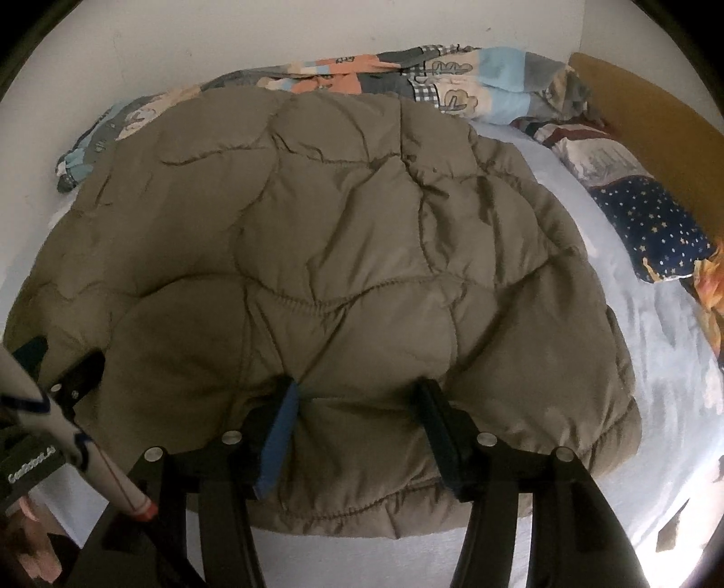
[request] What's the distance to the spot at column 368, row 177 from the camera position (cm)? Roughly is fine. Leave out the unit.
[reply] 14
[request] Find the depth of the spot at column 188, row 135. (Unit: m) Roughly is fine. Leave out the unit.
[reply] 0.15
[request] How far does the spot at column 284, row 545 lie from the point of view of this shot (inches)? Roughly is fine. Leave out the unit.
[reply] 4
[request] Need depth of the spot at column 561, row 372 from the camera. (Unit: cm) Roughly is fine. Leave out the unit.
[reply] 10
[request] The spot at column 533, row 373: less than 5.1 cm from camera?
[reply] No.
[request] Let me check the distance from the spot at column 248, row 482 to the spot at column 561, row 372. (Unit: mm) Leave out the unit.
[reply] 128
